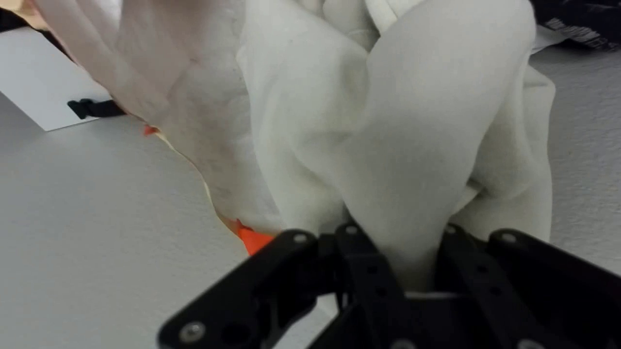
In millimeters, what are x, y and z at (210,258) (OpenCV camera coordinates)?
(-143, 115, 493)

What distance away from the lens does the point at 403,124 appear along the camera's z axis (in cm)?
11.8

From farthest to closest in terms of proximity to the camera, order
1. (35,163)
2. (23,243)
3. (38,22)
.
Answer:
(35,163), (23,243), (38,22)

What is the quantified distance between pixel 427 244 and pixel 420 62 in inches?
2.46

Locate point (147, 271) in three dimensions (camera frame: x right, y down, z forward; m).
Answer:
(-0.240, 0.139, 0.514)

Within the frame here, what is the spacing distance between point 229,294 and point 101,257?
569mm

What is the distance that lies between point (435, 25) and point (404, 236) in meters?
0.071

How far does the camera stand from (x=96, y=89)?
2.587ft

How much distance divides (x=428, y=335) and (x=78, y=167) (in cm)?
85.6

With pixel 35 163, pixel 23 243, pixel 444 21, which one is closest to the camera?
pixel 444 21

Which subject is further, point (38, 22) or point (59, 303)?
point (59, 303)

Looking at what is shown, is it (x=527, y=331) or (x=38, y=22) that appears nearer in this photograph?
(x=527, y=331)

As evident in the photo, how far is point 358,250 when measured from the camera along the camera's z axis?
0.360 feet

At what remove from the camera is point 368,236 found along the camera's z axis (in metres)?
0.122

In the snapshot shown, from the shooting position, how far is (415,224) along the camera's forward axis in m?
0.123

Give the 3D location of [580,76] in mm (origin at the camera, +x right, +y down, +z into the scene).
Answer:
(389, -143, 519)

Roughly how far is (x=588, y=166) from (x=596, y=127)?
0.226 ft

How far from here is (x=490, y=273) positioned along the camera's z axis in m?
0.096

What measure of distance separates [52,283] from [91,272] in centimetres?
6.8

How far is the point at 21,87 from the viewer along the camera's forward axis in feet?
2.617

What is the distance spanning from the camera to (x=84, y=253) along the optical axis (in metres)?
0.577

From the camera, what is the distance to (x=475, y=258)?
103 mm

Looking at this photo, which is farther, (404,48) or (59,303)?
(59,303)
